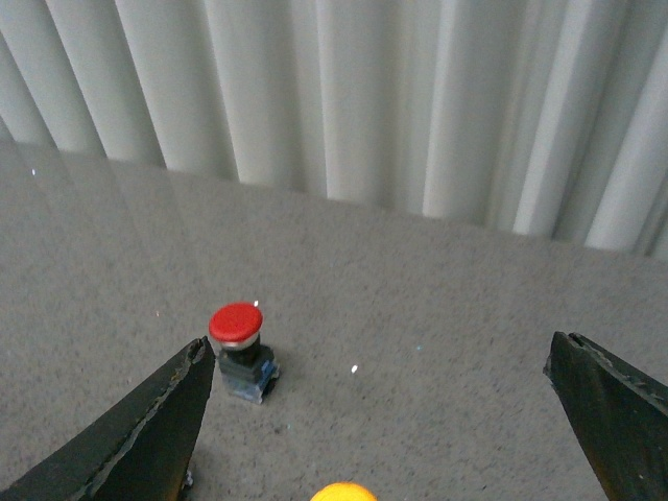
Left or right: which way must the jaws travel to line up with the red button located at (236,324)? left
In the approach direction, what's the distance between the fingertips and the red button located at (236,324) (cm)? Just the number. 15
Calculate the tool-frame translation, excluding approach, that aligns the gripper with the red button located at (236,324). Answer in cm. 8 to the left; 12 down
